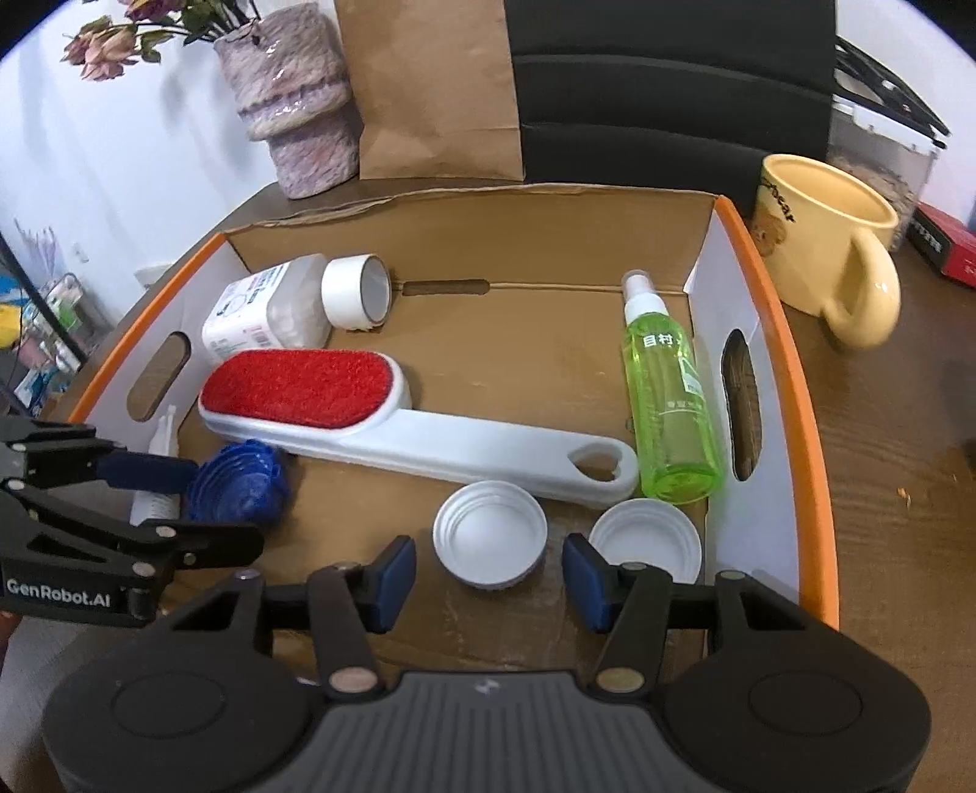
gripper aperture needed for the white cap at 490,535? ~3.9 centimetres.
Check which of the brown paper bag at 434,86 and the white cap at 490,535 is farther from the camera. The brown paper bag.
Which lies at a shorter distance from the camera: the purple vase at 293,104 or the green spray bottle at 668,403? The green spray bottle.
Quick one: depth of the yellow mug at 830,244? ~18.0 centimetres.
